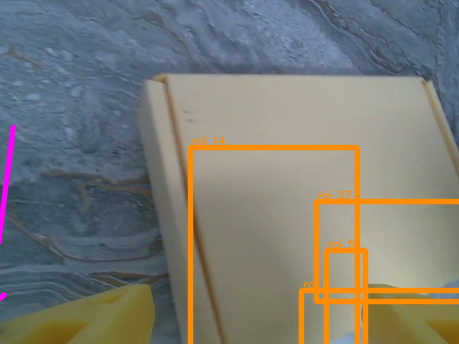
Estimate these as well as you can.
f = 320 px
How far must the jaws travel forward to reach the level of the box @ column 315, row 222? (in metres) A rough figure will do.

roughly 0.03 meters

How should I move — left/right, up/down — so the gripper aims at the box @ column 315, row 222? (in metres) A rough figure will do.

0.02 meters right, 0.01 meters up

